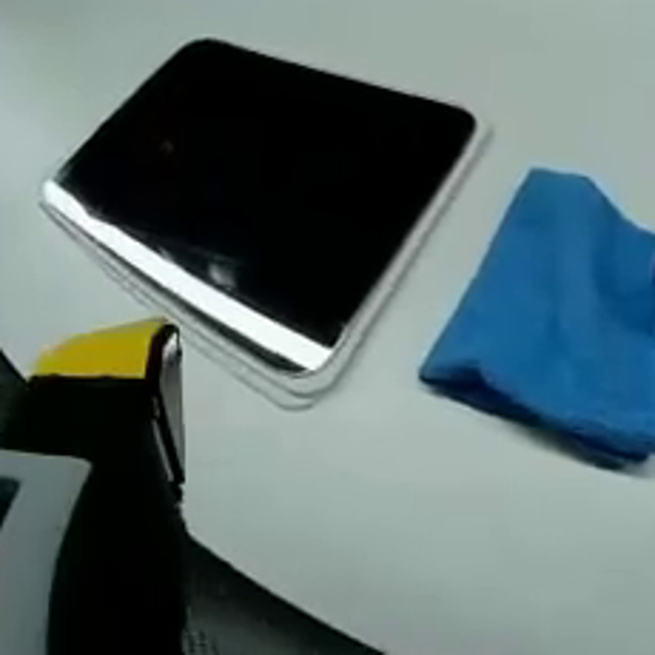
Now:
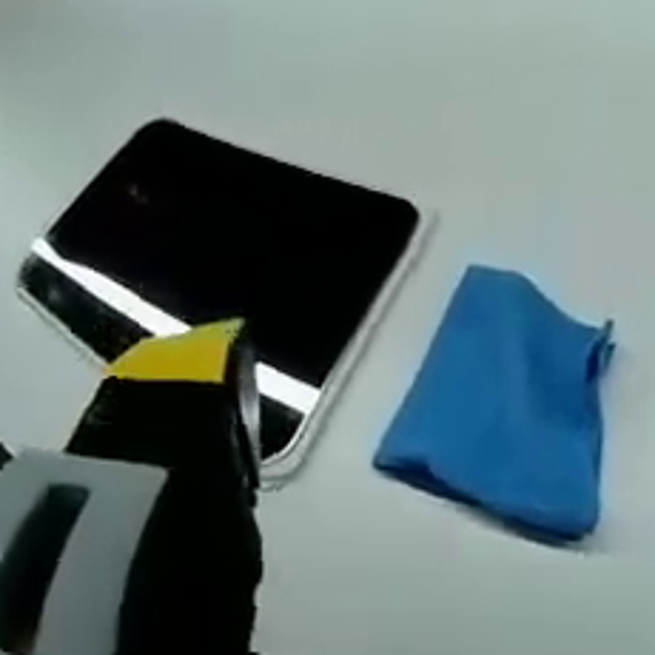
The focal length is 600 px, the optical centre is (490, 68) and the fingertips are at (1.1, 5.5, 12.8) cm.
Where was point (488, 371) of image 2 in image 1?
[549, 277]
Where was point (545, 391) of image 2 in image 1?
[610, 298]
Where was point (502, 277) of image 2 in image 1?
[565, 180]
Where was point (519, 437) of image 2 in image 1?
[582, 347]
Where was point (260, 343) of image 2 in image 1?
[295, 257]
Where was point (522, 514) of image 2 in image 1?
[584, 429]
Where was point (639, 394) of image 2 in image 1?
out of view
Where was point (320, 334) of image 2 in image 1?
[366, 241]
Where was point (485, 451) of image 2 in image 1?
[544, 362]
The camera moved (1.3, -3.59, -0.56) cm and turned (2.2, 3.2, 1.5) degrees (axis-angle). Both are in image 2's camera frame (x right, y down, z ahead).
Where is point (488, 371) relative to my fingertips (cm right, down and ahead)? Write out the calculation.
In image 1: (549, 277)
Lens distortion: too large to triangulate
Depth ≈ 21.8 cm
Right of the camera ≈ 0.0 cm
Down from the camera ≈ 12.1 cm
From the fingertips = (right, down, depth) − fingertips = (0.0, 12.1, 21.8) − (1.1, 5.5, 12.8) = (-1.1, 6.6, 9.0) cm
Between the fingers? no
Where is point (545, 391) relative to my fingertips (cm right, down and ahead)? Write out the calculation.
In image 1: (610, 298)
Lens distortion: too large to triangulate
Depth ≈ 21.1 cm
Right of the camera ≈ 2.2 cm
Down from the camera ≈ 12.7 cm
From the fingertips = (right, down, depth) − fingertips = (2.2, 12.7, 21.1) − (1.1, 5.5, 12.8) = (1.1, 7.2, 8.3) cm
Between the fingers? no
